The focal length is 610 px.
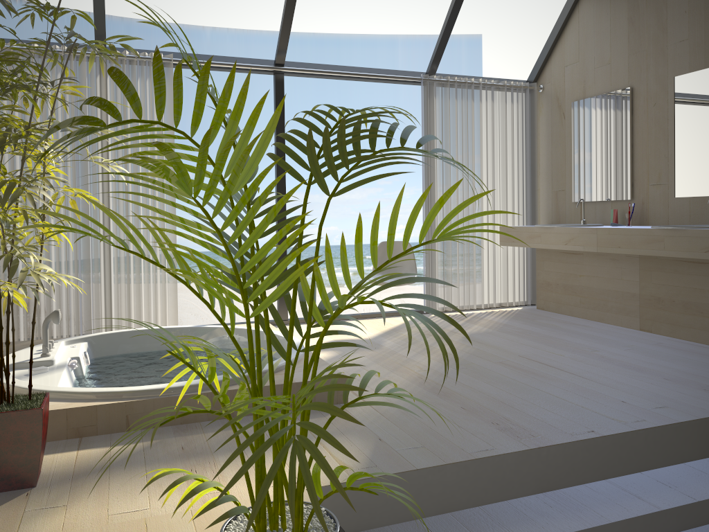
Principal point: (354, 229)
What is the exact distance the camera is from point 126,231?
3.82 ft

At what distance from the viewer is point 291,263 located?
15427mm

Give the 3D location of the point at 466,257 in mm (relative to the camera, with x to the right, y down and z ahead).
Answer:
(1003, 252, 5498)

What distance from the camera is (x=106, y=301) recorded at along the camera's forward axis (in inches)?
175

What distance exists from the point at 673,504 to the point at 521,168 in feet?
12.6

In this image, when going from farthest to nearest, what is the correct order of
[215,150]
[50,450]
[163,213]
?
[215,150]
[50,450]
[163,213]

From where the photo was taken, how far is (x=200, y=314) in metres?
14.8

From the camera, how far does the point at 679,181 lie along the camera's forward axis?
4.37m

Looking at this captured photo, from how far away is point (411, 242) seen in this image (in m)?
15.8

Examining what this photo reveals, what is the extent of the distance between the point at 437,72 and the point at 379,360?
13.1m

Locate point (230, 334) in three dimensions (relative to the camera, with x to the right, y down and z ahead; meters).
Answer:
(-0.24, 0.21, 1.21)

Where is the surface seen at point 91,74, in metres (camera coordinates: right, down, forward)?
(-1.88, -1.10, 4.38)

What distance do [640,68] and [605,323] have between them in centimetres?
199

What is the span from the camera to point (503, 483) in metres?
2.23

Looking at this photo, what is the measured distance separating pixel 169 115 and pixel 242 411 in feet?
12.7

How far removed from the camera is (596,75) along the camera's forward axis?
16.7 feet

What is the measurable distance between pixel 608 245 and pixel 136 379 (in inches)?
126

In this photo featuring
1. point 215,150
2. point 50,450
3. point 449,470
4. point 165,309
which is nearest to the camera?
point 449,470

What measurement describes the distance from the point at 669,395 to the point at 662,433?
1.57 feet

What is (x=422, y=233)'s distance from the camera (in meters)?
1.22

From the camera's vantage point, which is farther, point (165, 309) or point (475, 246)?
point (475, 246)

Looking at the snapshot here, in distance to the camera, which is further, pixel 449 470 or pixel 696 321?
pixel 696 321

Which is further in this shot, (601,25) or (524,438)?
(601,25)
